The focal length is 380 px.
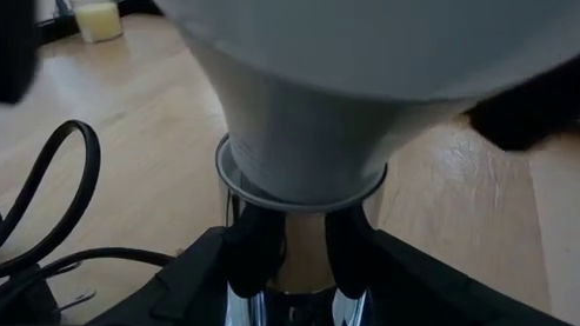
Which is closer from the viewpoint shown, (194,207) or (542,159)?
(194,207)

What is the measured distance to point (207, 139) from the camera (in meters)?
0.25

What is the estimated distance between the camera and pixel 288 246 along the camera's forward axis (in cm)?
8.7

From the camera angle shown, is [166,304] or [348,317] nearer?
[166,304]

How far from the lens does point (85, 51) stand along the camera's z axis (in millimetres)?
401

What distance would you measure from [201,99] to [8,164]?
0.14 metres

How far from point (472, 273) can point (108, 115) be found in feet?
0.83

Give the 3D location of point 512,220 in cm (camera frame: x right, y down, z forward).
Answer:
(10.8, 2.8, 19.1)

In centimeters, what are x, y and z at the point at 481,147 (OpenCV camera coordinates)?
(11.9, -0.9, 24.5)

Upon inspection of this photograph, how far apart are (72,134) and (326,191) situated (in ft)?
0.77

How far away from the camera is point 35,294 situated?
0.451 feet

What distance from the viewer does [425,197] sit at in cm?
20.4

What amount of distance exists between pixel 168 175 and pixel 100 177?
0.04m

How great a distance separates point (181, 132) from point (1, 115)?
0.15 m

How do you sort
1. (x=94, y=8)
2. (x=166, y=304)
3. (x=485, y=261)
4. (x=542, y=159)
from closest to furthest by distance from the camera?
(x=166, y=304) < (x=485, y=261) < (x=542, y=159) < (x=94, y=8)

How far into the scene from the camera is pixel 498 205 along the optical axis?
7.87 inches

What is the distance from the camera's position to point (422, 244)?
0.18 metres

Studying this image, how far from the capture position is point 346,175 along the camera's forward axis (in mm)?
78

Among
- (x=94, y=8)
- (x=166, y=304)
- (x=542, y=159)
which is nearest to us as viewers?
(x=166, y=304)

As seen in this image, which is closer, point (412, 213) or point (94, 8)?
point (412, 213)

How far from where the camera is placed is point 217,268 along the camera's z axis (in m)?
0.08

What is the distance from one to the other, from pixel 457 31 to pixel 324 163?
0.03 meters

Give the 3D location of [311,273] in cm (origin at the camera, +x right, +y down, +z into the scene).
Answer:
(0.5, 2.7, 9.2)
